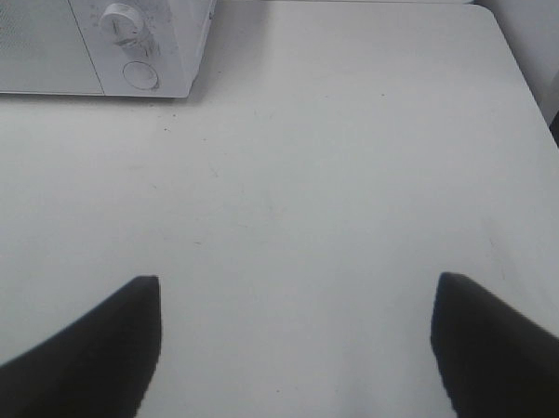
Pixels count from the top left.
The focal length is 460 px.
Q: In the approach direction, what's the distance between the fingertips and the microwave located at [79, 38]? Answer in a sentence.
A: The remaining forward travel before the fingers are even with the microwave is 15.4 inches.
Q: which way in the cam pic up or down so the jaws face the microwave
Answer in a sentence.
A: To aim directly at the microwave, the end effector must shift, in its own camera frame, up.
Q: What's the sideways correction so the jaws line up with the microwave? Answer in a sentence.
A: The horizontal offset in the image from the tool tip to the microwave is 8.2 inches to the left.
